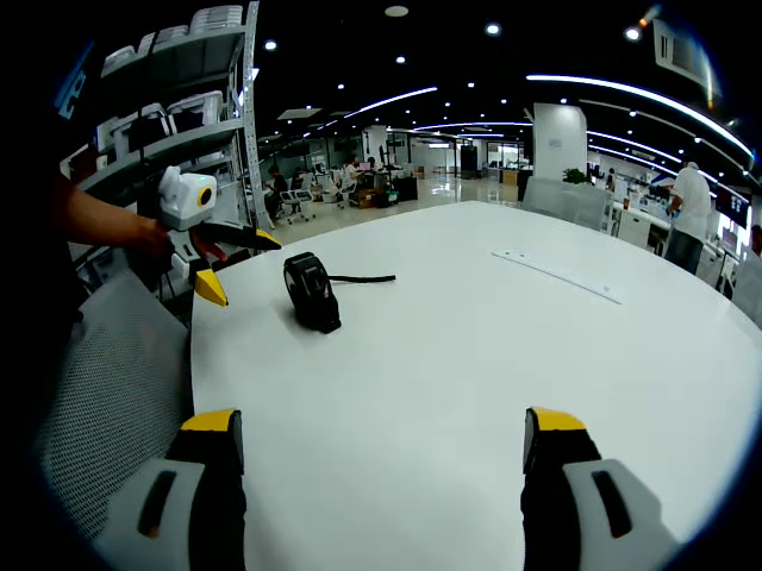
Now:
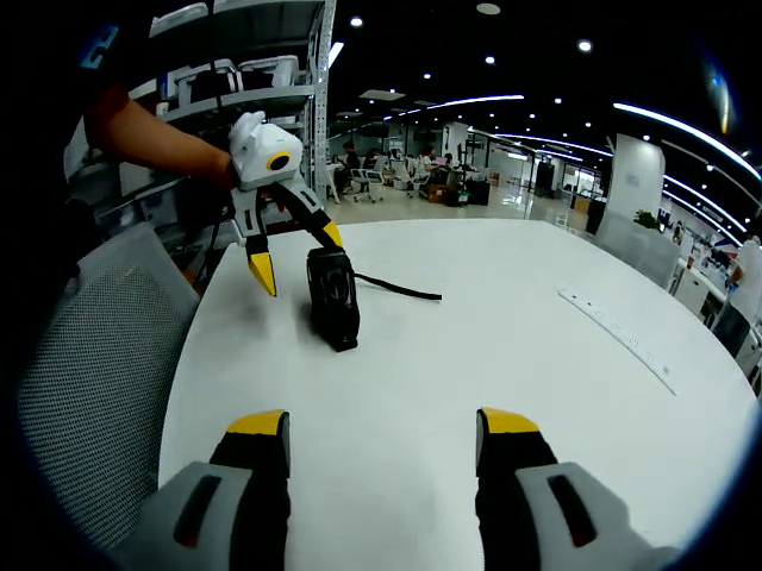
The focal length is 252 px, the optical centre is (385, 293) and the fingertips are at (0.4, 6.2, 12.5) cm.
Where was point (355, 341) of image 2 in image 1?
[339, 321]
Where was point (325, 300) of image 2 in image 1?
[308, 293]
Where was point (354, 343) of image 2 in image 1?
[338, 323]
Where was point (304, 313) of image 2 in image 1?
[288, 313]
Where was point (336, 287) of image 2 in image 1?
[316, 280]
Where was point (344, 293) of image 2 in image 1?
[322, 285]
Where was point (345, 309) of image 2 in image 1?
[325, 299]
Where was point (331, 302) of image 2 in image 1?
[314, 294]
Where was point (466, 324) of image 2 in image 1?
[420, 292]
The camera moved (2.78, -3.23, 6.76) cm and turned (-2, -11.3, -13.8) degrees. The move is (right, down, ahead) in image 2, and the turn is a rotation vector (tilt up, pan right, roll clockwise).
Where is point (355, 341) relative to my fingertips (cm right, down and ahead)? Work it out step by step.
Match in image 1: (339, 321)
Lens distortion: small
Without the rotation = (339, 321) rotated by (2, 11.3, 13.8) degrees = (385, 306)
Disparity in y = 306 − 341 = -35 px
Pixels from centre = 306 − 293 = 13 px
Depth = (focal length × move down − pixels from centre × move ahead) / disparity = (252 × (-3.23) − 13 × 6.76) / (-35) = (-813.96 − 87.88) / (-35) = -901.84 / (-35) = 25.8 cm
Right of the camera = (x − centre x) × depth / focal length = (355 − 385) × 25.8 / 252 = -3.1 cm
Down from the camera = (y − centre y) × depth / focal length = (341 − 293) × 25.8 / 252 = 4.9 cm
From the fingertips = (right, down, depth) − fingertips = (-3.1, 4.9, 25.8) − (0.4, 6.2, 12.5) = (-3.5, -1.3, 13.3) cm
Would the fingertips close on that exact spot? no
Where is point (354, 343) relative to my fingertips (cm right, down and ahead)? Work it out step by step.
Match in image 1: (338, 323)
Lens distortion: small
Without the rotation = (338, 323) rotated by (2, 11.3, 13.8) degrees = (383, 308)
Disparity in y = 308 − 343 = -35 px
Pixels from centre = 308 − 293 = 15 px
Depth = (focal length × move down − pixels from centre × move ahead) / disparity = (252 × (-3.23) − 15 × 6.76) / (-35) = (-813.96 − 101.4) / (-35) = -915.36 / (-35) = 26.2 cm
Right of the camera = (x − centre x) × depth / focal length = (354 − 385) × 26.2 / 252 = -3.2 cm
Down from the camera = (y − centre y) × depth / focal length = (343 − 293) × 26.2 / 252 = 5.2 cm
From the fingertips = (right, down, depth) − fingertips = (-3.2, 5.2, 26.2) − (0.4, 6.2, 12.5) = (-3.6, -1.0, 13.7) cm
Would the fingertips close on that exact spot? no
